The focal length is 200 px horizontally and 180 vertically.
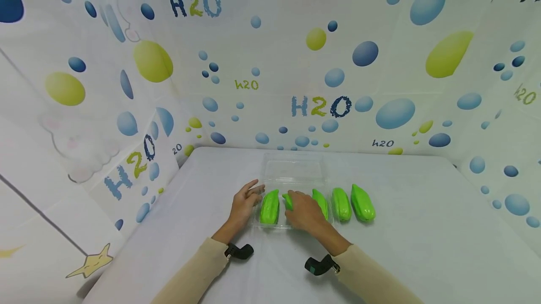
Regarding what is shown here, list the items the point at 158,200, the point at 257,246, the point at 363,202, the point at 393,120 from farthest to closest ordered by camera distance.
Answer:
the point at 393,120, the point at 158,200, the point at 363,202, the point at 257,246

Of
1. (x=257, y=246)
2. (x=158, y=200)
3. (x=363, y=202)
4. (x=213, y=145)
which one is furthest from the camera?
(x=213, y=145)

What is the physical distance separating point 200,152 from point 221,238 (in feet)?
1.531

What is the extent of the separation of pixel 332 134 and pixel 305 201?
36.8 cm

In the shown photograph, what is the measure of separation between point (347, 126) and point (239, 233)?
53.3 centimetres

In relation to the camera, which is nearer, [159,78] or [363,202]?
[363,202]

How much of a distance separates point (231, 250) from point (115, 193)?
0.290m

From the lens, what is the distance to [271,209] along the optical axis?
545mm

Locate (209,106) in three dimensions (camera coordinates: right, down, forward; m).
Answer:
(-0.236, -0.176, 0.715)

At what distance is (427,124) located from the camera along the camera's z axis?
2.400ft

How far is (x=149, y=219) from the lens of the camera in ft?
1.886

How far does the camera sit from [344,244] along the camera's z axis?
0.409 metres

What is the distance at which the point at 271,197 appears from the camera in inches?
22.61

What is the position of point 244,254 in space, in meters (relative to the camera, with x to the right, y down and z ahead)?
(-0.074, 0.266, 0.469)

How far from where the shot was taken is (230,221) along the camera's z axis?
1.622ft

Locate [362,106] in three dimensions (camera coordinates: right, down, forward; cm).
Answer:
(28.8, -16.7, 67.9)

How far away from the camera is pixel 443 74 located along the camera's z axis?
587 millimetres

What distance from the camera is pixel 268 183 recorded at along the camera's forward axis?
2.175ft

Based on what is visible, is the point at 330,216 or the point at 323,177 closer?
the point at 330,216

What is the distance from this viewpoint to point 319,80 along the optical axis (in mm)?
628

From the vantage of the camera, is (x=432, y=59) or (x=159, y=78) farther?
(x=159, y=78)

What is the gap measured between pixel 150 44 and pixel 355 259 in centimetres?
79.2

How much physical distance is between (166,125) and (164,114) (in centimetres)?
4.1
